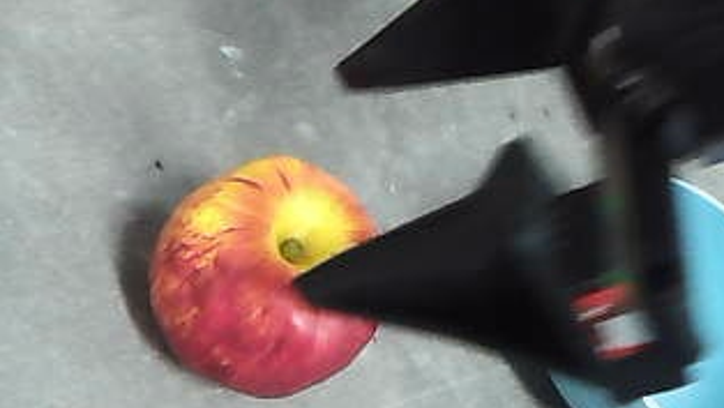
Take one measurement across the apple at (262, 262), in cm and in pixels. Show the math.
Actual span ≈ 7.3 cm
Edges: (262, 160), (262, 395)
Span in pixels = 395 − 160 = 235 px
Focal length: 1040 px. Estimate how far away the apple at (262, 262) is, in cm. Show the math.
Distance from the camera = focal length × actual span / span in pixels = 1040 × 7.3 / 235 = 32.3 cm
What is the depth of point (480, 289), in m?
0.258
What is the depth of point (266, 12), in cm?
45.1
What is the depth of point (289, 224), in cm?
31.5
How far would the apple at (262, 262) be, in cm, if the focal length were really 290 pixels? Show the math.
Distance from the camera = focal length × actual span / span in pixels = 290 × 7.3 / 235 = 9.0 cm
